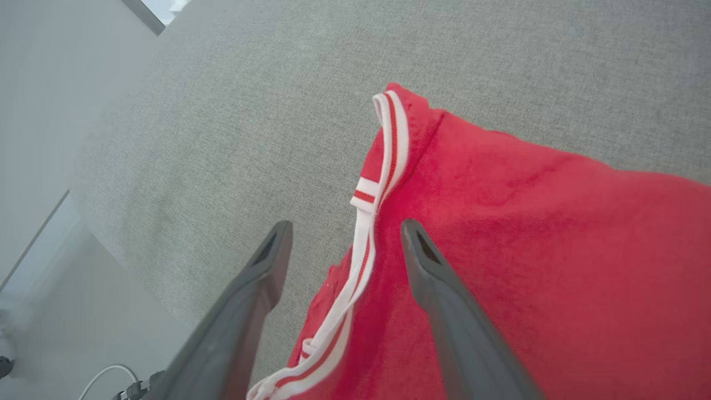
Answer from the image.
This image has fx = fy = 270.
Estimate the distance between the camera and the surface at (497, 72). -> about 17.1 centimeters
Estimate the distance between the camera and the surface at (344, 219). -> about 17.7 centimeters
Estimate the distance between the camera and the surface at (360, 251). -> about 14.1 centimeters
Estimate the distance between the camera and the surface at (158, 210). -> about 25.7 centimeters
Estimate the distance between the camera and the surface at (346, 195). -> about 18.1 centimeters
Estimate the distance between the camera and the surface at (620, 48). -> about 15.2 centimeters
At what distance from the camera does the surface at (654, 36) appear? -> about 14.9 centimeters
